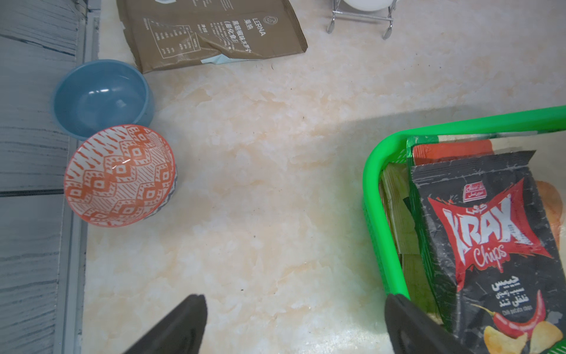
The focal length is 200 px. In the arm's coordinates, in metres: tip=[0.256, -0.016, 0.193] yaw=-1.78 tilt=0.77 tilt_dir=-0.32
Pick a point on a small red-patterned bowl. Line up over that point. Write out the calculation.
Small red-patterned bowl: at (121, 175)
Spot straight below the gripper: (276, 267)
Offset right in the picture ~ -0.204 m
Offset up in the picture ~ 0.110 m
Picture right, in the arm's axes = (cos(yaw), sin(yaw)) = (cos(-1.78), sin(-1.78)) = (-0.208, -0.978)
Picture up, in the arm's axes = (-sin(yaw), cos(yaw)) = (0.978, -0.208)
Move = offset right * picture right + offset up * picture up = -0.204 * (-0.208, -0.978) + 0.110 * (0.978, -0.208) = (0.150, 0.177) m
Goal = tip + move = (0.256, -0.016) + (0.150, 0.177) = (0.406, 0.161) m
Distance to move = sqrt(0.150**2 + 0.177**2) = 0.232 m
Lined up to begin with (within 0.02 m)? 0.232 >= 0.02, so no
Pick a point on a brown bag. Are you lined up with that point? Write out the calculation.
Brown bag: at (177, 33)
Spot straight below the gripper: (276, 267)
Offset right in the picture ~ -0.158 m
Offset up in the picture ~ 0.323 m
Picture right, in the arm's axes = (cos(yaw), sin(yaw)) = (cos(-1.78), sin(-1.78)) = (-0.208, -0.978)
Picture up, in the arm's axes = (-sin(yaw), cos(yaw)) = (0.978, -0.208)
Move = offset right * picture right + offset up * picture up = -0.158 * (-0.208, -0.978) + 0.323 * (0.978, -0.208) = (0.349, 0.087) m
Goal = tip + move = (0.256, -0.016) + (0.349, 0.087) = (0.605, 0.071) m
Distance to move = sqrt(0.349**2 + 0.087**2) = 0.360 m
Lined up (within 0.02 m)? 0.360 >= 0.02, so no
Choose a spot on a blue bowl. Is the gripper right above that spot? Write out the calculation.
Blue bowl: at (103, 96)
Spot straight below the gripper: (276, 267)
Offset right in the picture ~ -0.254 m
Offset up in the picture ~ 0.222 m
Picture right, in the arm's axes = (cos(yaw), sin(yaw)) = (cos(-1.78), sin(-1.78)) = (-0.208, -0.978)
Picture up, in the arm's axes = (-sin(yaw), cos(yaw)) = (0.978, -0.208)
Move = offset right * picture right + offset up * picture up = -0.254 * (-0.208, -0.978) + 0.222 * (0.978, -0.208) = (0.270, 0.202) m
Goal = tip + move = (0.256, -0.016) + (0.270, 0.202) = (0.526, 0.186) m
Distance to move = sqrt(0.270**2 + 0.202**2) = 0.337 m
Lined up (within 0.02 m)? 0.337 >= 0.02, so no
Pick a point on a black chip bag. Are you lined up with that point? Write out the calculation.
Black chip bag: at (490, 251)
Spot straight below the gripper: (276, 267)
Offset right in the picture ~ 0.209 m
Offset up in the picture ~ 0.019 m
Picture right, in the arm's axes = (cos(yaw), sin(yaw)) = (cos(-1.78), sin(-1.78)) = (-0.208, -0.978)
Picture up, in the arm's axes = (-sin(yaw), cos(yaw)) = (0.978, -0.208)
Move = offset right * picture right + offset up * picture up = 0.209 * (-0.208, -0.978) + 0.019 * (0.978, -0.208) = (-0.025, -0.208) m
Goal = tip + move = (0.256, -0.016) + (-0.025, -0.208) = (0.231, -0.224) m
Distance to move = sqrt((-0.025)**2 + (-0.208)**2) = 0.209 m
Lined up (within 0.02 m)? 0.209 >= 0.02, so no
